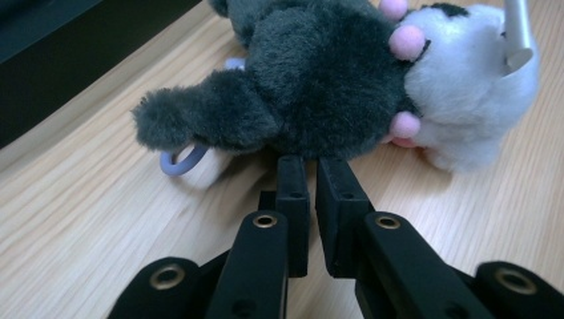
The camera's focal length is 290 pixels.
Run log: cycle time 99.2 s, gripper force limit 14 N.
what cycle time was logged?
99.2 s
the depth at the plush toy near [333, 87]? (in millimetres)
100 millimeters.
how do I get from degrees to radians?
Multiply the degrees by pi and divide by 180.
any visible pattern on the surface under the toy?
Yes, it has a light wood grain with fine streaks.
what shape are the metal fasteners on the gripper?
Round, ring-like
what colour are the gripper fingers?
The gripper fingers are black.
